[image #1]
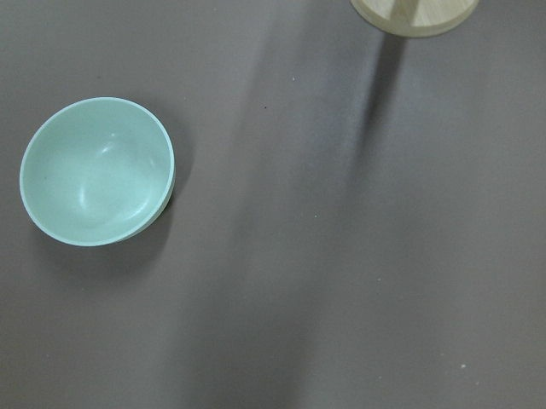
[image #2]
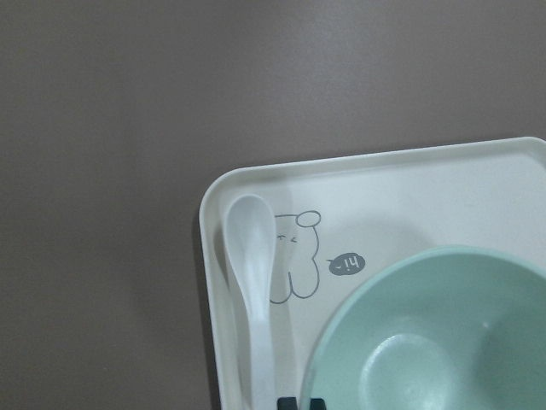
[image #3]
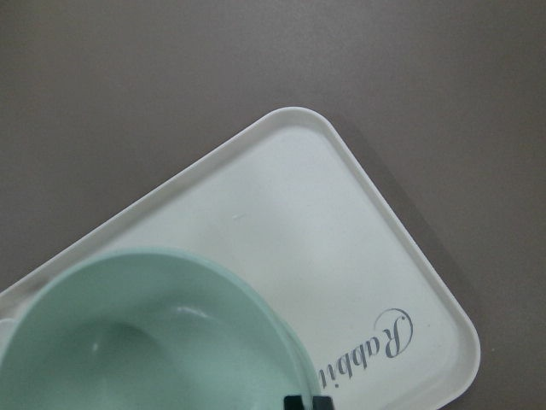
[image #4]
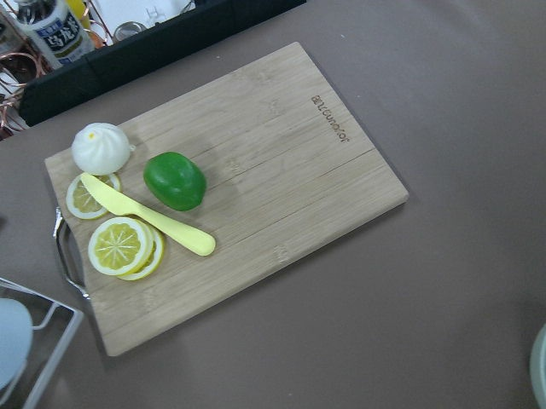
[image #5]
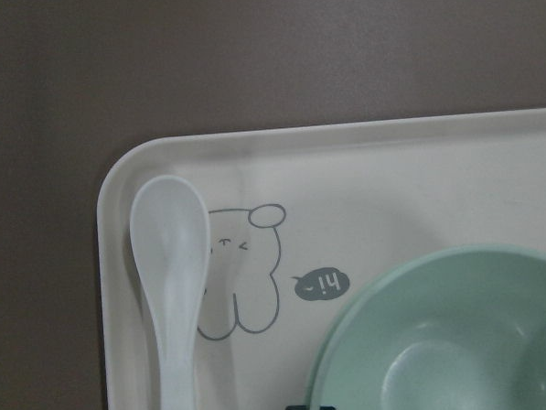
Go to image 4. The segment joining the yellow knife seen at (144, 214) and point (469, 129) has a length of 36.5 cm.
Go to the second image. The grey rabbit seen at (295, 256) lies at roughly 28.8 cm from the camera.
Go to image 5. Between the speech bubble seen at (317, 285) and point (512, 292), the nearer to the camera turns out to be point (512, 292).
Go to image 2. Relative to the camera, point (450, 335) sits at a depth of 20.9 cm.
